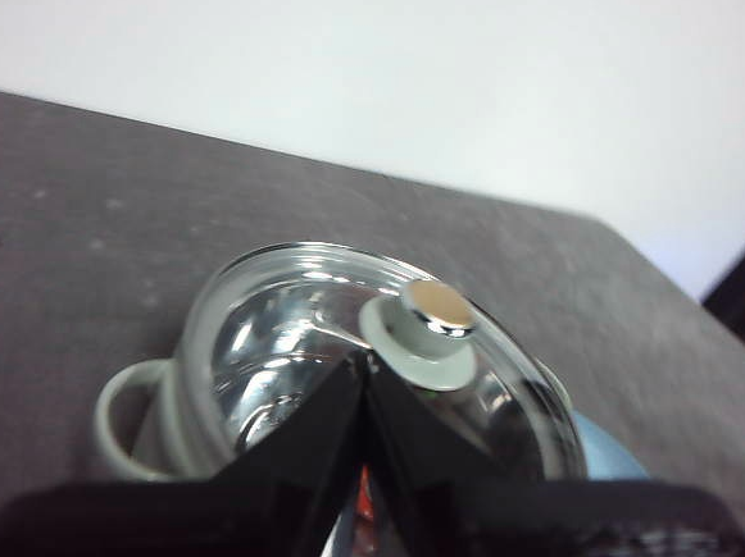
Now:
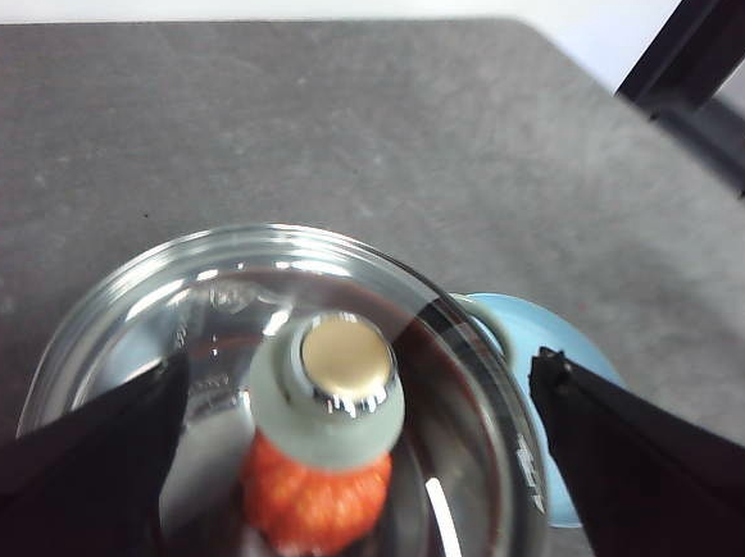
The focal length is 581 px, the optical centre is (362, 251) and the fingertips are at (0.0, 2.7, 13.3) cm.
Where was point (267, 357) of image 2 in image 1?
[375, 306]
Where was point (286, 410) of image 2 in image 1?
[389, 338]
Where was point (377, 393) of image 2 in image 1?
[458, 329]
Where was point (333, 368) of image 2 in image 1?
[431, 307]
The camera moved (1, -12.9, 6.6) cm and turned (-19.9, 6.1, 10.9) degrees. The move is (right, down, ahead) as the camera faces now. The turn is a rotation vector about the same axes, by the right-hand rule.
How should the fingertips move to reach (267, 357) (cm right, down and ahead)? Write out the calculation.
In image 1: (375, 306)
Lens distortion: small
With the camera's turn undone = (375, 306) rotated by (19.9, -6.1, -10.9) degrees = (303, 104)
Disparity in y = 104 - 357 = -253 px
Pixels from centre = 104 - 251 = -147 px
Depth = (focal length × move down - pixels from centre × move ahead) / disparity = (581 × (-12.9) - (-147) × 6.6) / (-253) = (-7494.9 - (-970.2)) / (-253) = -6524.7 / (-253) = 25.8 cm
Right of the camera = (x - centre x) × depth / focal length = (267 - 362) × 25.8 / 581 = -4.2 cm
Down from the camera = (y - centre y) × depth / focal length = (357 - 251) × 25.8 / 581 = 4.7 cm
Offset = (right, down, depth) - fingertips = (-4.2, 4.7, 25.8) - (0.0, 2.7, 13.3) = (-4.2, 2.0, 12.5) cm
If I closed now, would that point be between the fingertips? no
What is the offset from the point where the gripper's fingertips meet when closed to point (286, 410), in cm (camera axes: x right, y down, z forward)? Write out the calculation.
In image 1: (389, 338)
Lens distortion: small
With the camera's turn undone = (389, 338) rotated by (19.9, -6.1, -10.9) degrees = (323, 134)
Disparity in y = 134 - 410 = -276 px
Pixels from centre = 134 - 251 = -117 px
Depth = (focal length × move down - pixels from centre × move ahead) / disparity = (581 × (-12.9) - (-117) × 6.6) / (-276) = (-7494.9 - (-772.2)) / (-276) = -6722.7 / (-276) = 24.4 cm
Right of the camera = (x - centre x) × depth / focal length = (286 - 362) × 24.4 / 581 = -3.2 cm
Down from the camera = (y - centre y) × depth / focal length = (410 - 251) × 24.4 / 581 = 6.7 cm
Offset = (right, down, depth) - fingertips = (-3.2, 6.7, 24.4) - (0.0, 2.7, 13.3) = (-3.2, 4.0, 11.1) cm
If I closed now, would that point be between the fingertips? no
